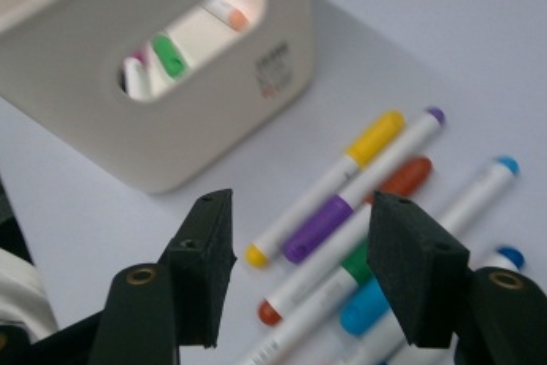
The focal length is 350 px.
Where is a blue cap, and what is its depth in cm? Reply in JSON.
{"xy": [367, 307], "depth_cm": 17.9}
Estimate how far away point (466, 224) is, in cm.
19.3
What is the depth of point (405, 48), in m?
0.261
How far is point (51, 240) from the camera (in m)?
0.255
